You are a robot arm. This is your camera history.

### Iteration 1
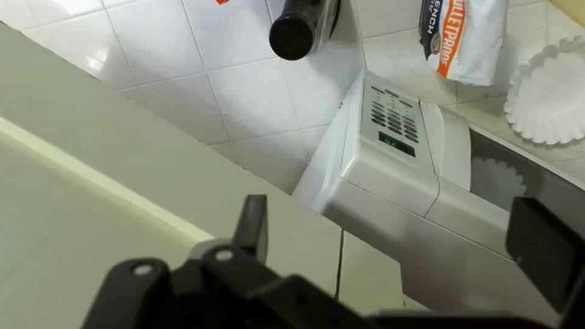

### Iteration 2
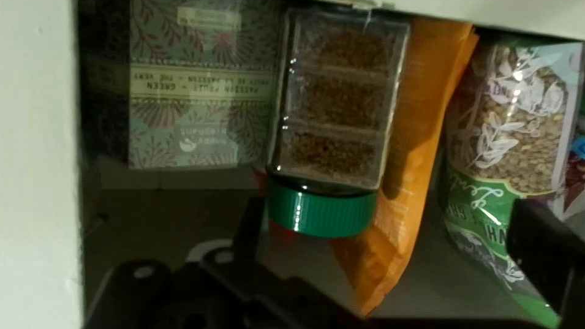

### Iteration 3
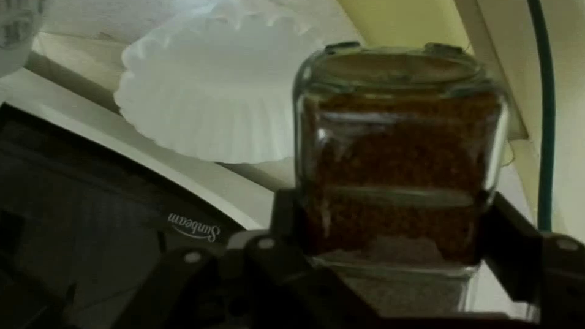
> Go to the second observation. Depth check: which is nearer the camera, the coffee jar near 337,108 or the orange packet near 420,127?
The coffee jar
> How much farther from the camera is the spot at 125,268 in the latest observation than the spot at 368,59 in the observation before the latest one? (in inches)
3.3 inches
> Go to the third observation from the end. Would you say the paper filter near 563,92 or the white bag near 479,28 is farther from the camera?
The paper filter
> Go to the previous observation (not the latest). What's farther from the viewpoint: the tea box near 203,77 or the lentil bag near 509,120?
The lentil bag
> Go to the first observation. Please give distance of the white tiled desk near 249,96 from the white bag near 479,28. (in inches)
12.4 inches
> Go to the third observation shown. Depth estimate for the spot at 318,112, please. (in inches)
5.0 inches
